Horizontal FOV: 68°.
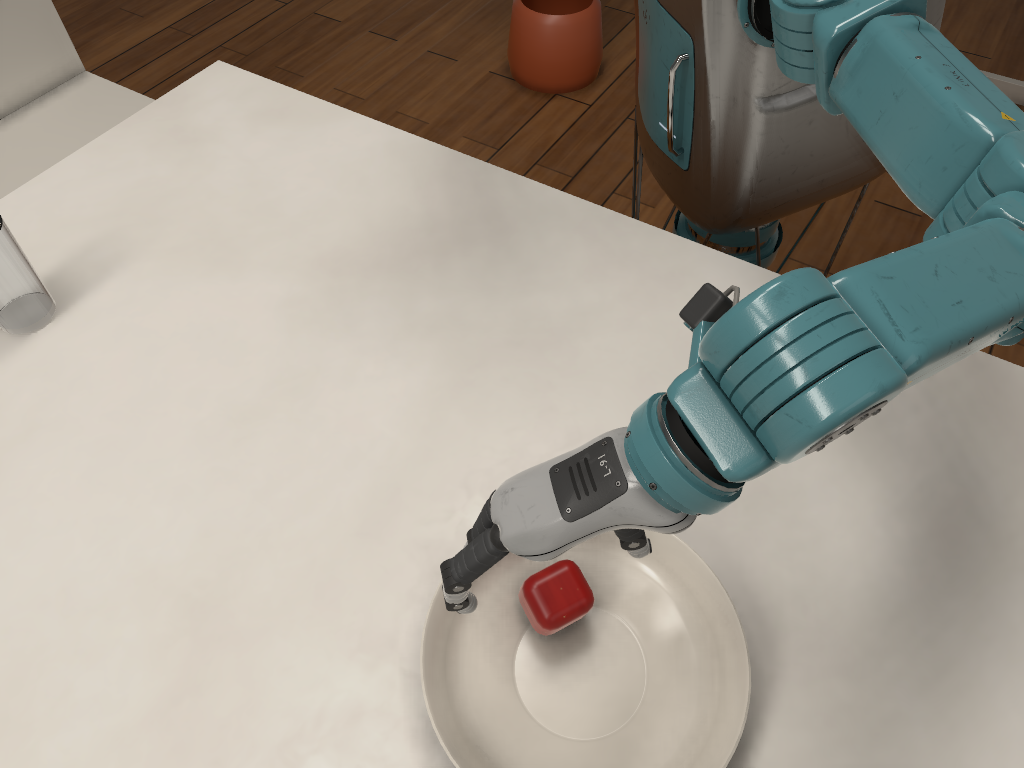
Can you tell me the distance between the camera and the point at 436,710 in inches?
20.98

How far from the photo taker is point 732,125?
2.836ft

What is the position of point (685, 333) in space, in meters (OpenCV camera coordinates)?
(0.186, -0.054, 0.809)

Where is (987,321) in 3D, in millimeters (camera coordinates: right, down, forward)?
(229, -30, 363)

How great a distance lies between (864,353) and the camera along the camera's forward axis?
1.038 feet

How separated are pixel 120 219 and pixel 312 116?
11.59 inches

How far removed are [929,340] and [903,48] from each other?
13.73 inches

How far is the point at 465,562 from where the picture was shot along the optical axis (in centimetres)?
43.1

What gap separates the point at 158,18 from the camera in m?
2.801

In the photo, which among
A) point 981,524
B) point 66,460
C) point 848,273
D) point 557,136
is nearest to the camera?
point 848,273

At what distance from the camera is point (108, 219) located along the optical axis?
0.928 meters

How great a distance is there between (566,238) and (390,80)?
1.901m

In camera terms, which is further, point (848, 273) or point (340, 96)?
point (340, 96)

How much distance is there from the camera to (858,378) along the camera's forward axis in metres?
0.305

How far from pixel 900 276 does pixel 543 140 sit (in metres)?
2.093

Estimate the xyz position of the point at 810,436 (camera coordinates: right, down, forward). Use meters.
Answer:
(0.122, 0.022, 0.310)

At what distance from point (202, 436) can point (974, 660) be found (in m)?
0.702

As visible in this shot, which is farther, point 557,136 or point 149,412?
point 557,136

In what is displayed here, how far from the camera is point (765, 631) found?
0.615 metres

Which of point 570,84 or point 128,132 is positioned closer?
point 128,132

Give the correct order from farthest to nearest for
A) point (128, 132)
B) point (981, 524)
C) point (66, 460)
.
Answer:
point (128, 132) → point (66, 460) → point (981, 524)

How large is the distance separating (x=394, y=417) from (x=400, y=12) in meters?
2.522

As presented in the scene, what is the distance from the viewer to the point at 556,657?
597 mm
